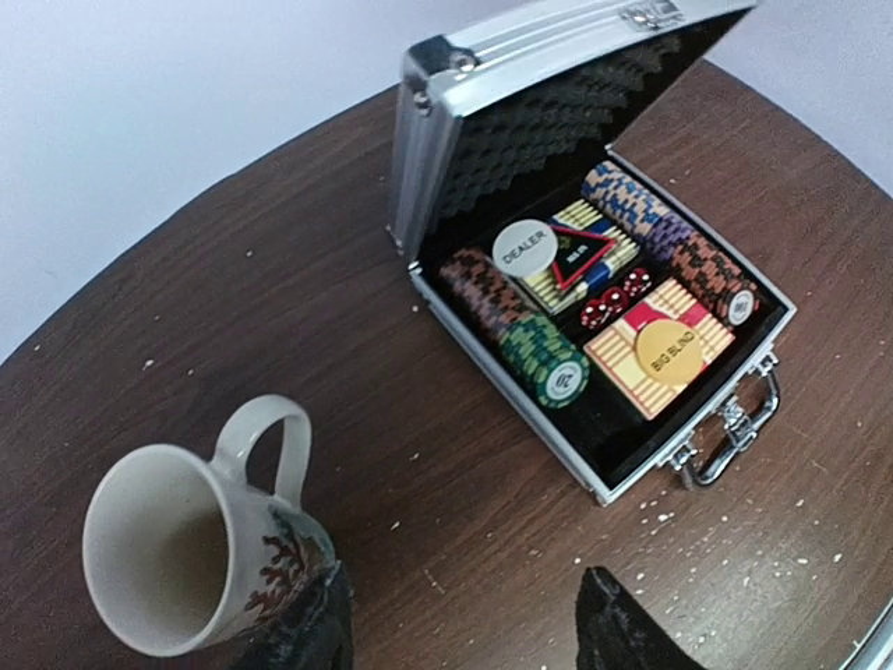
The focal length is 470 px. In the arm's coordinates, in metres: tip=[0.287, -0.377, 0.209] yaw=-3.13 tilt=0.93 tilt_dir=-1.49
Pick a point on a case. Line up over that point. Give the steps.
Case: at (614, 440)
Spot straight below the gripper: (491, 588)
Error right in the image ~ 0.079 m
Error up in the image ~ 0.087 m
Image right, in the arm's axes = (cos(yaw), sin(yaw)) = (cos(-3.13), sin(-3.13)) = (-1.000, -0.012)
Image up, in the arm's axes = (-sin(yaw), cos(yaw)) = (0.012, -1.000)
Move = error right * image right + error up * image up = 0.079 * (-1.000, -0.012) + 0.087 * (0.012, -1.000) = (-0.078, -0.088) m
New position = tip + move = (0.287, -0.377) + (-0.078, -0.088) = (0.209, -0.465) m
Distance to move = sqrt((-0.078)**2 + (-0.088)**2) = 0.118 m
Lined up before the move (within 0.02 m)? 0.118 >= 0.02, so no
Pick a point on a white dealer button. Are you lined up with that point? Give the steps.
White dealer button: at (526, 250)
Spot straight below the gripper: (491, 588)
Error right in the image ~ 0.031 m
Error up in the image ~ 0.220 m
Image right, in the arm's axes = (cos(yaw), sin(yaw)) = (cos(-3.13), sin(-3.13)) = (-1.000, -0.012)
Image up, in the arm's axes = (-sin(yaw), cos(yaw)) = (0.012, -1.000)
Move = error right * image right + error up * image up = 0.031 * (-1.000, -0.012) + 0.220 * (0.012, -1.000) = (-0.028, -0.220) m
New position = tip + move = (0.287, -0.377) + (-0.028, -0.220) = (0.259, -0.597) m
Distance to move = sqrt((-0.028)**2 + (-0.220)**2) = 0.222 m
Lined up (within 0.02 m)? 0.222 >= 0.02, so no
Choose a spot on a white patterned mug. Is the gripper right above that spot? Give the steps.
White patterned mug: at (168, 552)
Spot straight below the gripper: (491, 588)
Error right in the image ~ -0.175 m
Error up in the image ~ 0.003 m
Image right, in the arm's axes = (cos(yaw), sin(yaw)) = (cos(-3.13), sin(-3.13)) = (-1.000, -0.012)
Image up, in the arm's axes = (-sin(yaw), cos(yaw)) = (0.012, -1.000)
Move = error right * image right + error up * image up = -0.175 * (-1.000, -0.012) + 0.003 * (0.012, -1.000) = (0.175, -0.001) m
New position = tip + move = (0.287, -0.377) + (0.175, -0.001) = (0.462, -0.378) m
Distance to move = sqrt(0.175**2 + (-0.001)**2) = 0.175 m
Lined up (within 0.02 m)? 0.175 >= 0.02, so no
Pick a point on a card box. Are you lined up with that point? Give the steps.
Card box: at (625, 253)
Spot straight below the gripper: (491, 588)
Error right in the image ~ 0.106 m
Error up in the image ~ 0.222 m
Image right, in the arm's axes = (cos(yaw), sin(yaw)) = (cos(-3.13), sin(-3.13)) = (-1.000, -0.012)
Image up, in the arm's axes = (-sin(yaw), cos(yaw)) = (0.012, -1.000)
Move = error right * image right + error up * image up = 0.106 * (-1.000, -0.012) + 0.222 * (0.012, -1.000) = (-0.103, -0.223) m
New position = tip + move = (0.287, -0.377) + (-0.103, -0.223) = (0.184, -0.600) m
Distance to move = sqrt((-0.103)**2 + (-0.223)**2) = 0.246 m
Lined up (within 0.02 m)? 0.246 >= 0.02, so no
